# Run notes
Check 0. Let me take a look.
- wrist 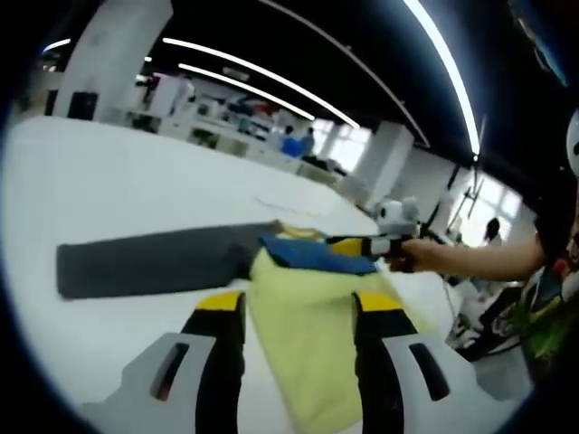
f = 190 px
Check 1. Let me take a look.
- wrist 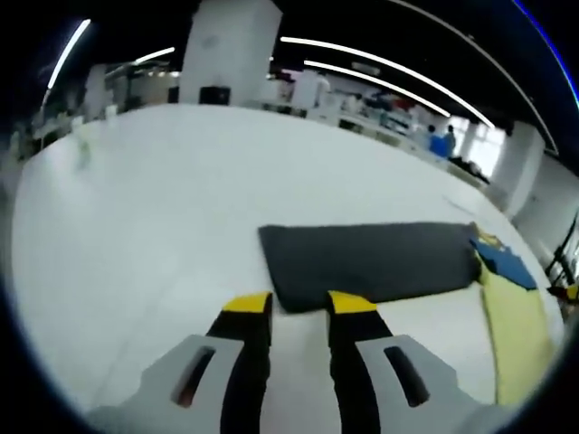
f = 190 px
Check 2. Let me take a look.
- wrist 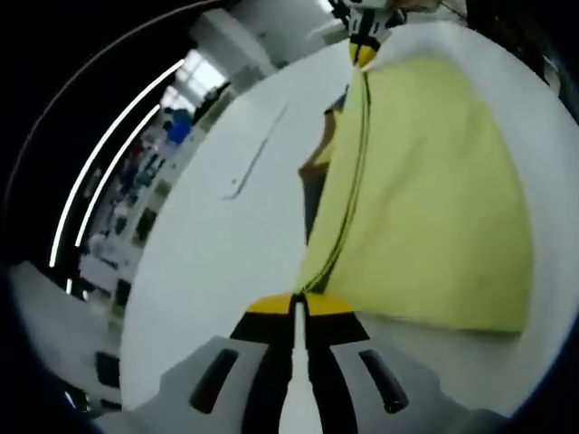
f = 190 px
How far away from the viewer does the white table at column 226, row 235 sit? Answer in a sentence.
The white table at column 226, row 235 lies at roughly 0.255 m from the camera.
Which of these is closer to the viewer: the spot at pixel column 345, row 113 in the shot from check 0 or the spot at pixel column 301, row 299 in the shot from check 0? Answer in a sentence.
Between the spot at pixel column 345, row 113 in the shot from check 0 and the spot at pixel column 301, row 299 in the shot from check 0, the lens is nearest to the spot at pixel column 301, row 299 in the shot from check 0.
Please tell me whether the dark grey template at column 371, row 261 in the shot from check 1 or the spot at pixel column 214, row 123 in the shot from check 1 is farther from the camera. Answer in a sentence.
Of the dark grey template at column 371, row 261 in the shot from check 1 and the spot at pixel column 214, row 123 in the shot from check 1, the more distant from the viewpoint is the spot at pixel column 214, row 123 in the shot from check 1.
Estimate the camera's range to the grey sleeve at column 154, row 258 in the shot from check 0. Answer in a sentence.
The camera is separated from the grey sleeve at column 154, row 258 in the shot from check 0 by 0.201 m.
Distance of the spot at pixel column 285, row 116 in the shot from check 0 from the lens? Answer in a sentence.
The z-distance from the camera to the spot at pixel column 285, row 116 in the shot from check 0 is 5.938 m.
